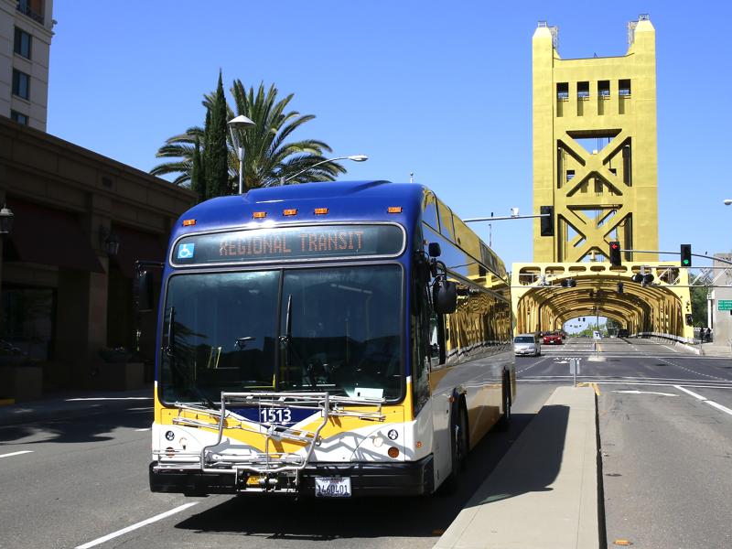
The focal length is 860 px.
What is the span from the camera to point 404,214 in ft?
26.3

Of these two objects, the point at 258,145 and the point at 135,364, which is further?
the point at 258,145

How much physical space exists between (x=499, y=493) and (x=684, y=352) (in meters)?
67.4

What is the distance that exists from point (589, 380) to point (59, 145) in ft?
68.9

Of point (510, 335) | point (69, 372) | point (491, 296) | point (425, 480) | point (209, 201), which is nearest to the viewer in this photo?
point (425, 480)

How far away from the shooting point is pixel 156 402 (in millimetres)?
7943

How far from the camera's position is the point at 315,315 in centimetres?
776

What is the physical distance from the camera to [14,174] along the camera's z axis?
23169 mm

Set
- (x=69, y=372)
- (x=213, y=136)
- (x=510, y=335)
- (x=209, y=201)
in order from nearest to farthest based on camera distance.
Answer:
(x=209, y=201) → (x=510, y=335) → (x=69, y=372) → (x=213, y=136)

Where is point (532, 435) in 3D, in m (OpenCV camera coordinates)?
(2.56, 2.46, 13.19)

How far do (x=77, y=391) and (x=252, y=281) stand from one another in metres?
19.5

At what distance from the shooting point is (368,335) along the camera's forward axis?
25.1 feet

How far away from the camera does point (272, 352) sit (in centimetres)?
771

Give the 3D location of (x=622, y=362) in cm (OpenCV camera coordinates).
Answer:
(1497, 515, 5013)

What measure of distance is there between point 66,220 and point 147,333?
259 inches

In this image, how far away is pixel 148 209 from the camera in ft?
97.1

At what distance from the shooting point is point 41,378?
22.8 meters

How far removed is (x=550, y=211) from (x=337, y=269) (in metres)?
27.7

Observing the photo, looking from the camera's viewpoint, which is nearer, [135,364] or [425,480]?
[425,480]

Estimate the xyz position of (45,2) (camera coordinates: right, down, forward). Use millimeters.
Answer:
(-18354, -15581, 49613)

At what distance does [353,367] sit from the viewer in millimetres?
7580

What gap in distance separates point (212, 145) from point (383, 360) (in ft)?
85.5

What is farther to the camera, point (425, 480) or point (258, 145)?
point (258, 145)
